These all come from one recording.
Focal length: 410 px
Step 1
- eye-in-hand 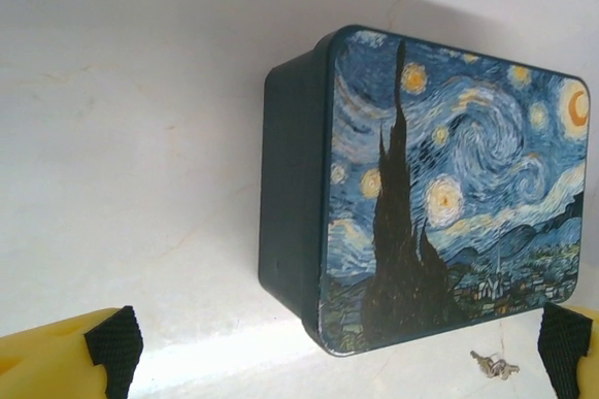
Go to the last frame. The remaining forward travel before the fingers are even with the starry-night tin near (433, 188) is 9 centimeters.
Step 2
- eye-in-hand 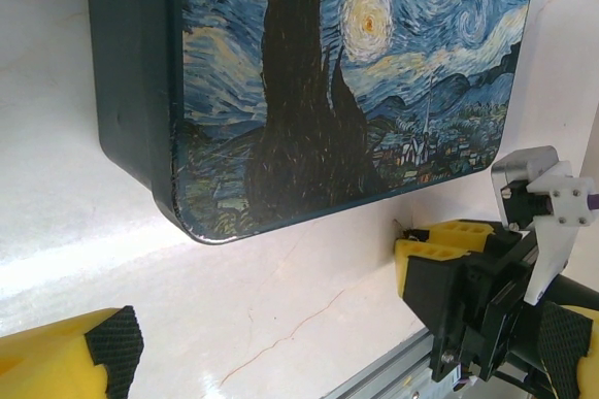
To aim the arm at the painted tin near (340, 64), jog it 0 centimeters to the right and 5 centimeters up.
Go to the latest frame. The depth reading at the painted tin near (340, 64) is 12 centimeters.
